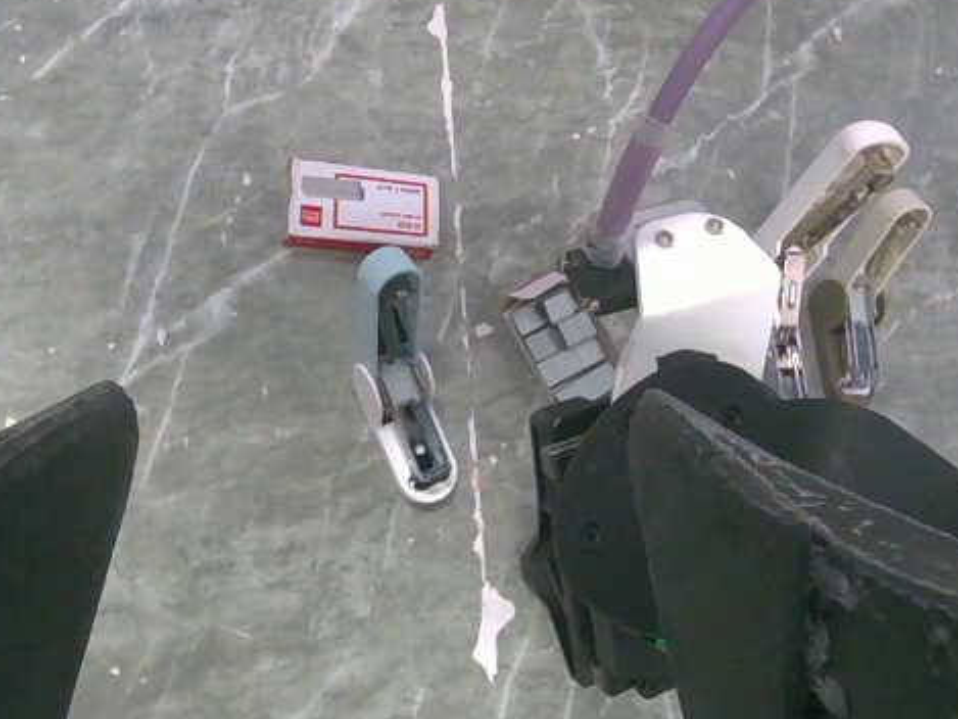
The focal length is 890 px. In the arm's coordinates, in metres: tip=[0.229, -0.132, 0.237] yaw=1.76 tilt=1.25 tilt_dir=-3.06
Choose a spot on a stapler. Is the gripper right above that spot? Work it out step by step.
Stapler: at (389, 372)
Where the gripper would land: (226, 530)
Gap right in the image ≈ 0.060 m
Gap up in the image ≈ 0.065 m
Image right, in the arm's axes = (cos(yaw), sin(yaw)) = (cos(1.76), sin(1.76)) = (-0.188, 0.982)
Image up, in the arm's axes = (-sin(yaw), cos(yaw)) = (-0.982, -0.188)
Move = gap right * image right + gap up * image up = 0.060 * (-0.188, 0.982) + 0.065 * (-0.982, -0.188) = (-0.075, 0.047) m
Target = tip + move = (0.229, -0.132) + (-0.075, 0.047) = (0.154, -0.085) m
Length of the move = sqrt((-0.075)^2 + 0.047^2) = 0.089 m
Lined up (within 0.02 m)? 0.089 >= 0.02, so no
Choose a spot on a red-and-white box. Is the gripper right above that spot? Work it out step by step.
Red-and-white box: at (364, 209)
Where the gripper would land: (226, 530)
Gap right in the image ≈ 0.047 m
Gap up in the image ≈ 0.140 m
Image right, in the arm's axes = (cos(yaw), sin(yaw)) = (cos(1.76), sin(1.76)) = (-0.188, 0.982)
Image up, in the arm's axes = (-sin(yaw), cos(yaw)) = (-0.982, -0.188)
Move = gap right * image right + gap up * image up = 0.047 * (-0.188, 0.982) + 0.140 * (-0.982, -0.188) = (-0.146, 0.020) m
Target = tip + move = (0.229, -0.132) + (-0.146, 0.020) = (0.083, -0.112) m
Length of the move = sqrt((-0.146)^2 + 0.020^2) = 0.147 m
Lined up (within 0.02 m)? 0.147 >= 0.02, so no
